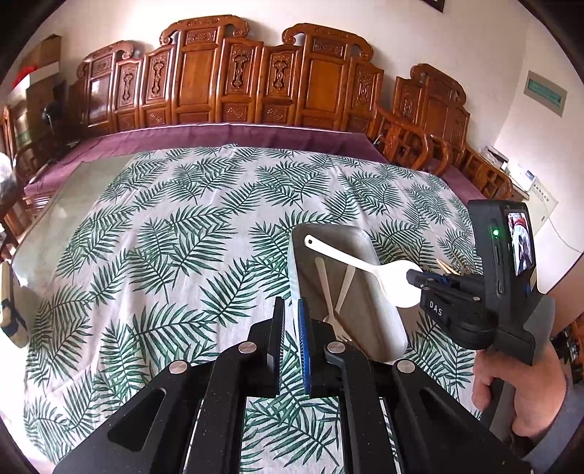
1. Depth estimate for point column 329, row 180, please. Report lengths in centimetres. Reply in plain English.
The distance from the camera to point column 329, row 180 is 53.0 centimetres.
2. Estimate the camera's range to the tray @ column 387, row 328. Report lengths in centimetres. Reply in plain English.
The tray @ column 387, row 328 has a depth from the camera of 26.5 centimetres.
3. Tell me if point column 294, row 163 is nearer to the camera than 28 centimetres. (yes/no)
No
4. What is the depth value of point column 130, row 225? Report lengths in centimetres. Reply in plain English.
Point column 130, row 225 appears at a camera distance of 34.4 centimetres.
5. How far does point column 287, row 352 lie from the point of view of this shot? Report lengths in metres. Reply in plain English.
The camera is separated from point column 287, row 352 by 0.251 metres.
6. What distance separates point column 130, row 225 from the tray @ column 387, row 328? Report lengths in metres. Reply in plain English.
Point column 130, row 225 and the tray @ column 387, row 328 are 0.465 metres apart.
